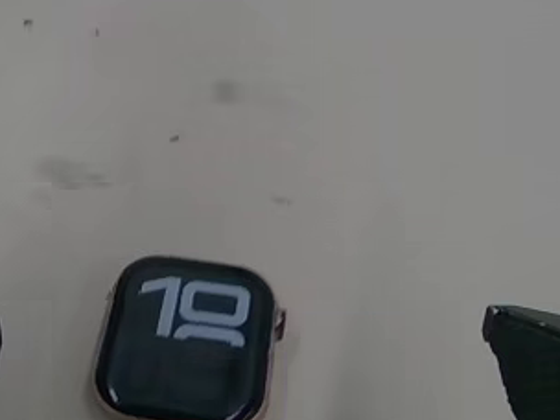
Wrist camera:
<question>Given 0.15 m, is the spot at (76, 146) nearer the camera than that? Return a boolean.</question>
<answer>false</answer>
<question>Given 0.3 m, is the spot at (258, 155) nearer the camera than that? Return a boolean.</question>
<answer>true</answer>
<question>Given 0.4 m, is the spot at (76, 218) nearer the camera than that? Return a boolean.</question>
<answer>true</answer>
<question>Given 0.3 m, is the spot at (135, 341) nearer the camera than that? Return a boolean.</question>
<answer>true</answer>
